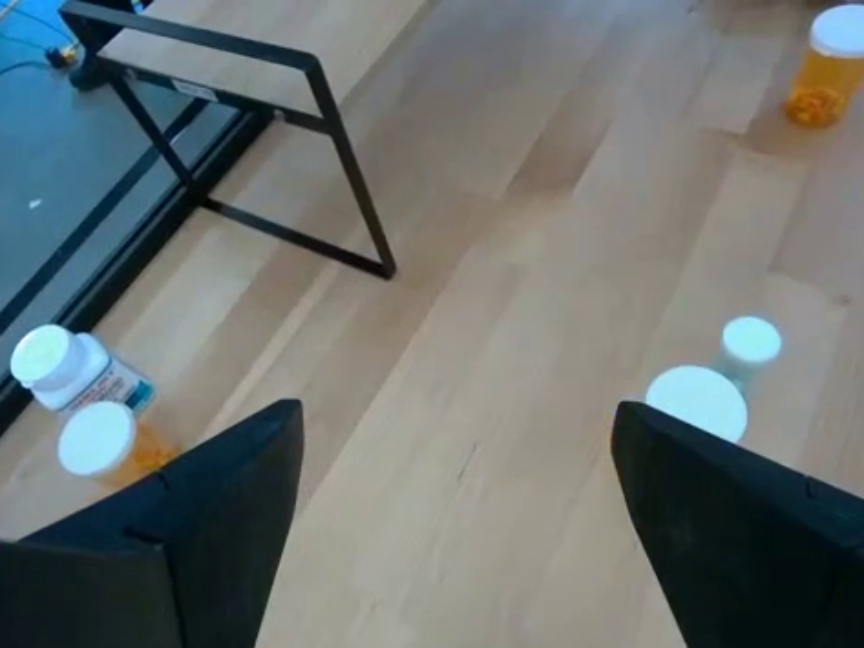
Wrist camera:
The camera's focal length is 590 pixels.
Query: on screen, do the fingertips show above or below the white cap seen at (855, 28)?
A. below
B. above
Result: A
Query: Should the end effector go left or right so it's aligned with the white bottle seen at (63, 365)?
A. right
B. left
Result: B
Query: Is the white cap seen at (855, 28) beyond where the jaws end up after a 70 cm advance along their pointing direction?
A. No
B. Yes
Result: A
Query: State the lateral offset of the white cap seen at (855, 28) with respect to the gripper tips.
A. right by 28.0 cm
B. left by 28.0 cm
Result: A
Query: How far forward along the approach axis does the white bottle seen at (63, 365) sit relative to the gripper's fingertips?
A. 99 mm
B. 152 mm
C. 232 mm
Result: C
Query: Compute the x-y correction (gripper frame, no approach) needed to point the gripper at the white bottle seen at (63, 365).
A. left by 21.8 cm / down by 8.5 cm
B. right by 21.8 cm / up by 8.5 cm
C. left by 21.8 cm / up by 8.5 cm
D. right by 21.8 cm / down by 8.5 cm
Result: A
